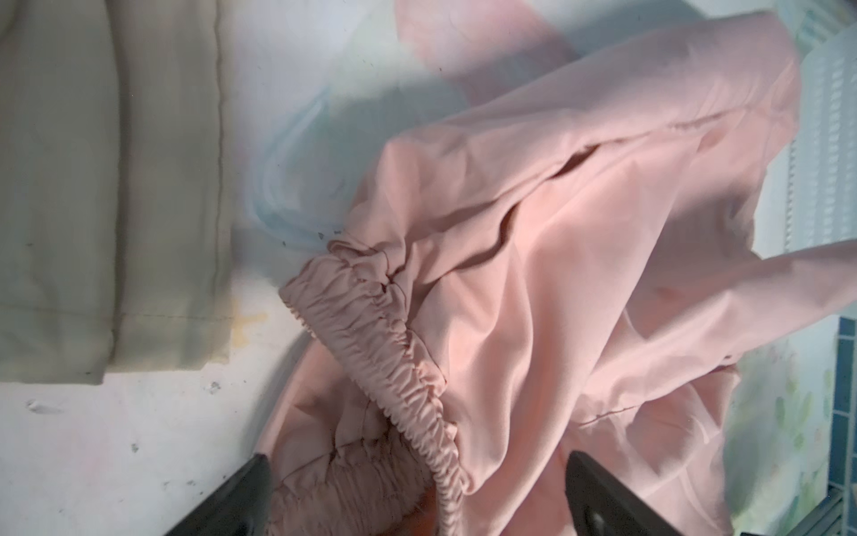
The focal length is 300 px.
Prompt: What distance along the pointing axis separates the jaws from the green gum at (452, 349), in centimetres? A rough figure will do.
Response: not in this picture

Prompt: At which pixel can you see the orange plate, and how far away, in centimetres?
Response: no orange plate in this image

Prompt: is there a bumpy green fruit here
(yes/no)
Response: no

